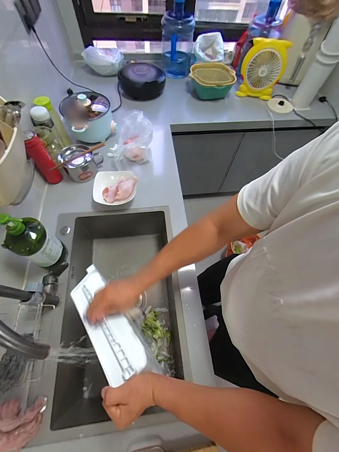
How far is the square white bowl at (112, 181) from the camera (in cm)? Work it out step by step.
Edges: (92, 188), (136, 188)
Real span across the view ~ 18.3 cm
Span in the image = 136 - 92 = 44 px
Focal length ~ 190 px
Depth = focal length * real span / span in the image = 190 * 18.3 / 44 = 79.0 cm
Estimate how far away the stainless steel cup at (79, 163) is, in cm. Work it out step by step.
Edges: (58, 160), (103, 160)
Real span across the view ~ 19.8 cm
Span in the image = 103 - 58 = 45 px
Depth = focal length * real span / span in the image = 190 * 19.8 / 45 = 83.6 cm
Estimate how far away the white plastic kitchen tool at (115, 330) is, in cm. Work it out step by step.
Edges: (86, 268), (133, 375)
Real span across the view ~ 30.2 cm
Span in the image = sqrt((133 - 86)**2 + (375 - 268)**2) = 117 px
Depth = focal length * real span / span in the image = 190 * 30.2 / 117 = 49.0 cm
